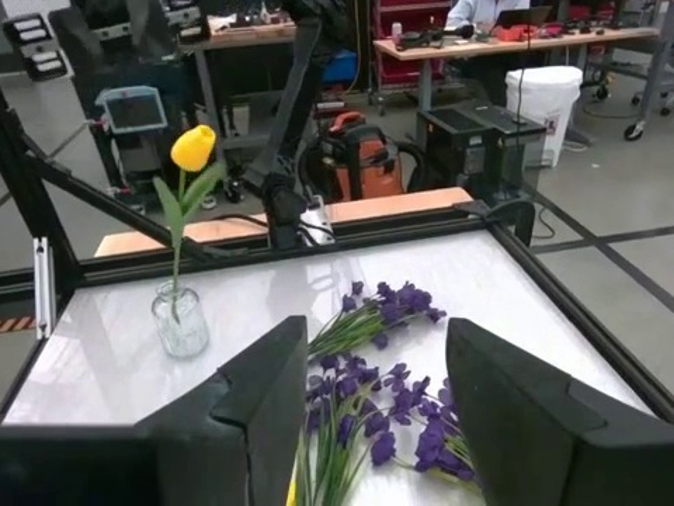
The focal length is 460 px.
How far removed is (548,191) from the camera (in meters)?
2.792

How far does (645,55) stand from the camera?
3.613 metres

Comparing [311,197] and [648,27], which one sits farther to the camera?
[648,27]

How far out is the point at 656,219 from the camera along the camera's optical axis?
95.76 inches

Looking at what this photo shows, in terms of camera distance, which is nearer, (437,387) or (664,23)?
(437,387)

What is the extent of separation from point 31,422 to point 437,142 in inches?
90.77

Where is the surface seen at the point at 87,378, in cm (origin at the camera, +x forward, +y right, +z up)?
(57.4, -31.9, -16.1)

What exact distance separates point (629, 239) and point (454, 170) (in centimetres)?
94.9

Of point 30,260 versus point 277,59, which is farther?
point 277,59

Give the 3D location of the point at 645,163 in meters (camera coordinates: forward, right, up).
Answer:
(3.043, 2.093, 0.605)

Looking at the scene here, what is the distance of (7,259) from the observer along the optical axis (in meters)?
2.563

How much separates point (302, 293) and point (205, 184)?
0.947 ft

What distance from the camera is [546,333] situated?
0.589 m

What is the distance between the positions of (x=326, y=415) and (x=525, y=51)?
129.77 inches

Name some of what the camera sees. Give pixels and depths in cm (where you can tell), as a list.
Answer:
- clear vase (180, 322)
- tulip (191, 148): 40.6 cm

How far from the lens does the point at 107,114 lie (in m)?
2.467

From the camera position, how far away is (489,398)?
3.22 inches

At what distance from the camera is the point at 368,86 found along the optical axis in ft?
14.635
